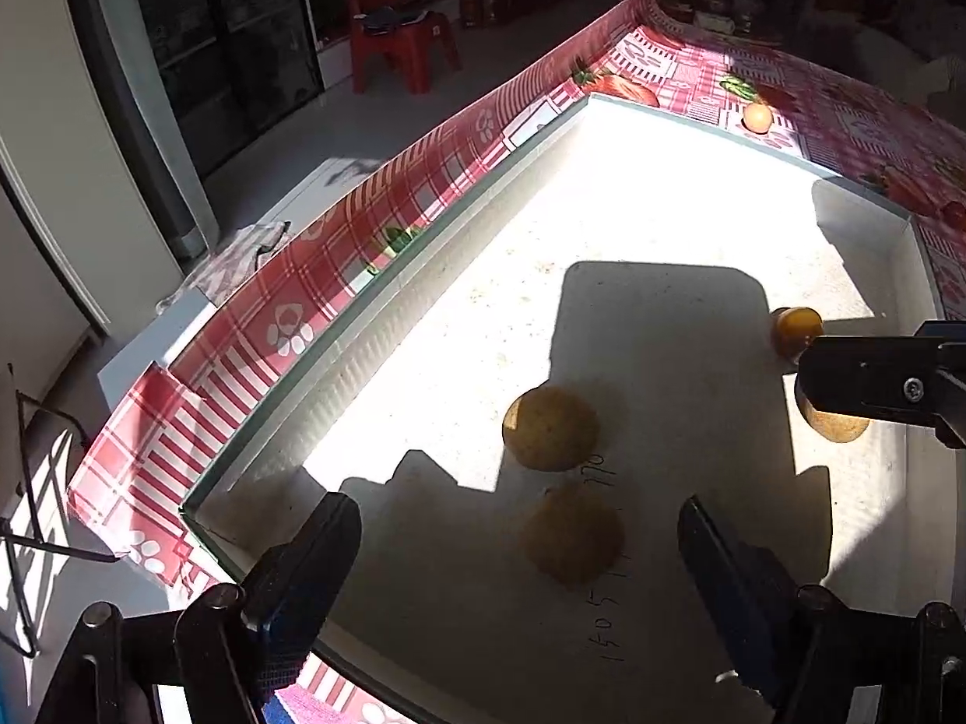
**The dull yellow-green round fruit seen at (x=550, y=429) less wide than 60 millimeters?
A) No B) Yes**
B

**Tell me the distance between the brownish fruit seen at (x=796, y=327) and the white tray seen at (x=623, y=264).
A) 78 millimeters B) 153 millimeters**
A

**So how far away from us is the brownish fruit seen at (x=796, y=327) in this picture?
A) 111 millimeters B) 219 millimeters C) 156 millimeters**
C

